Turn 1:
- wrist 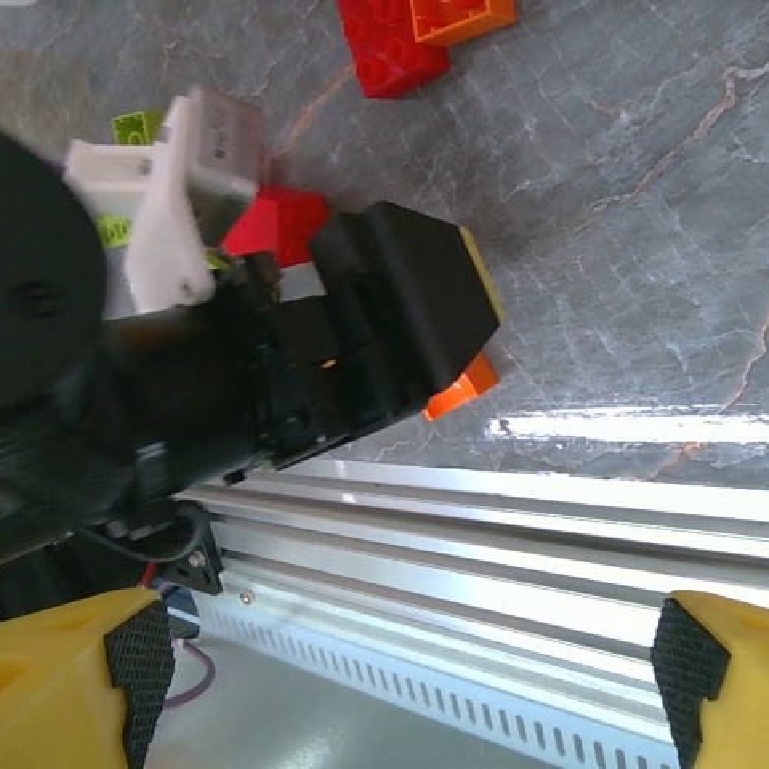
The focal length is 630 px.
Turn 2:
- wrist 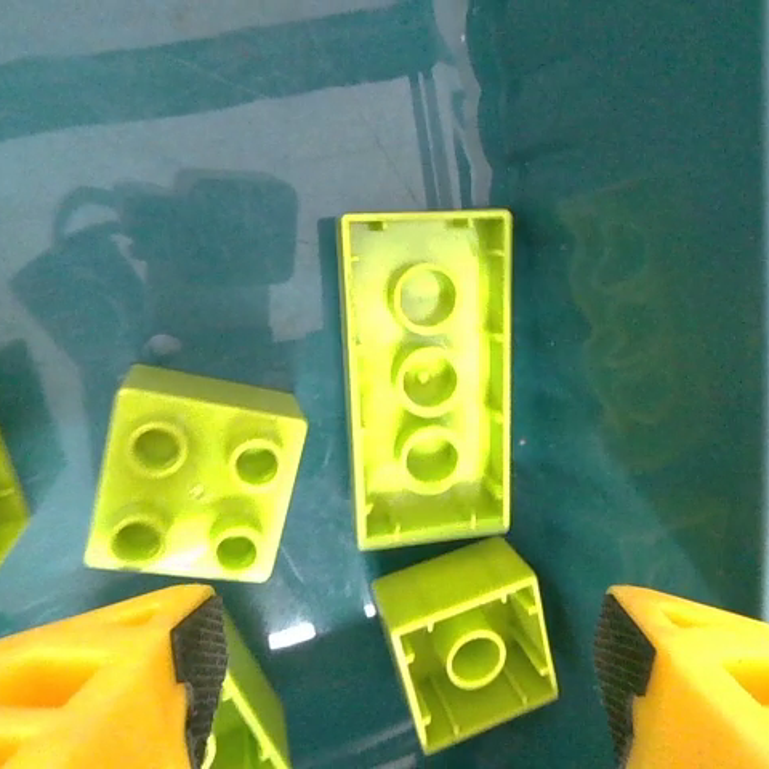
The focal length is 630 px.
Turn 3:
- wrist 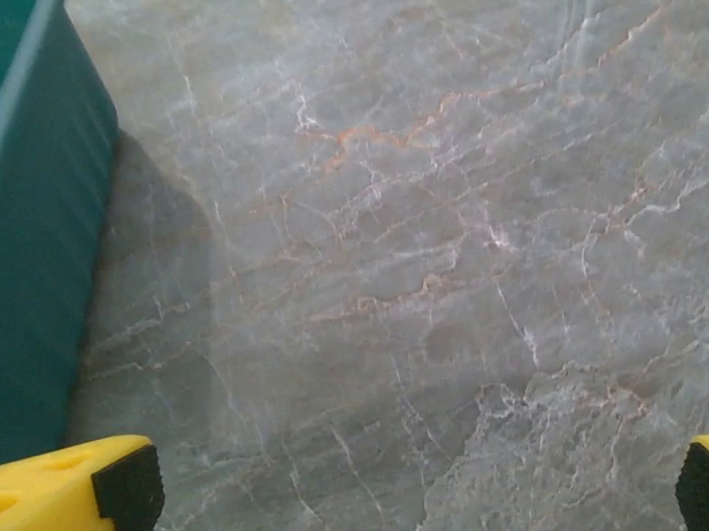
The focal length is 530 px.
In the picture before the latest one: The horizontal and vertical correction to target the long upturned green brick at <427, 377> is 3 mm right and 18 mm up.
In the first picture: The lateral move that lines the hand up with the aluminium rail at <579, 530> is 76 mm right.
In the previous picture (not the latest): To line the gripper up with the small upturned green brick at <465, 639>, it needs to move 11 mm right.
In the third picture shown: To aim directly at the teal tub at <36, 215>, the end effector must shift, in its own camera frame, up.
